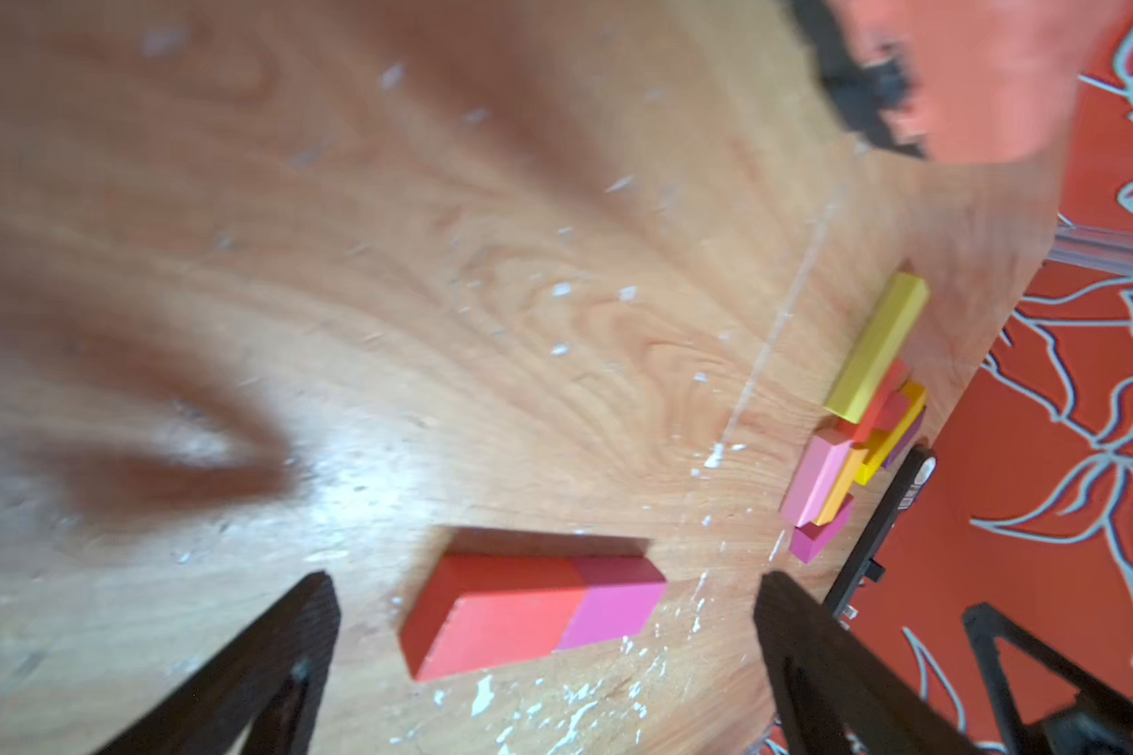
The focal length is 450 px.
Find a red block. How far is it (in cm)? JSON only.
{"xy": [494, 610], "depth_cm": 13.8}
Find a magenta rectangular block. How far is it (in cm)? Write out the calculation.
Location: (827, 449)
Endpoints: (793, 524), (836, 429)
Span in the image = √((836 − 793)² + (524 − 429)²) = 104 px
Real span ≈ 6.6 cm
Depth = focal length × real span / span in the image = 450 × 6.6 / 104 = 28.6 cm
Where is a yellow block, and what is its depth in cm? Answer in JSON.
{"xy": [903, 301], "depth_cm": 26.9}
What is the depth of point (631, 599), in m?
0.191
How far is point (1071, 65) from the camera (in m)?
0.131
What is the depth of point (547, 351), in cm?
13.2
